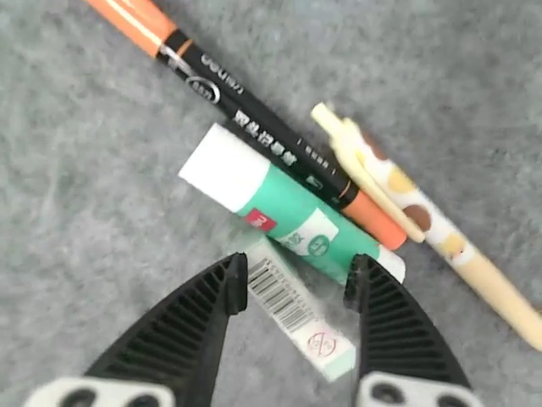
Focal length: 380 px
Grasp planning: width of the barcode label, in inches? Format: JSON -> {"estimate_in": 0.5}
real length of the barcode label, in inches? Format: JSON -> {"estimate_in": 1.0}
